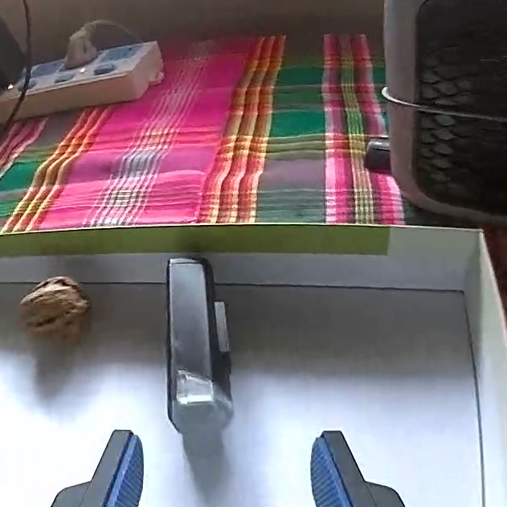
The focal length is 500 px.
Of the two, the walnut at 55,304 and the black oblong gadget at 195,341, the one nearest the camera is the black oblong gadget.
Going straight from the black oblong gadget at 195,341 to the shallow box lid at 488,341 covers 10.4 centimeters.
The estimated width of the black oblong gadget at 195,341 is 2.2 centimeters.
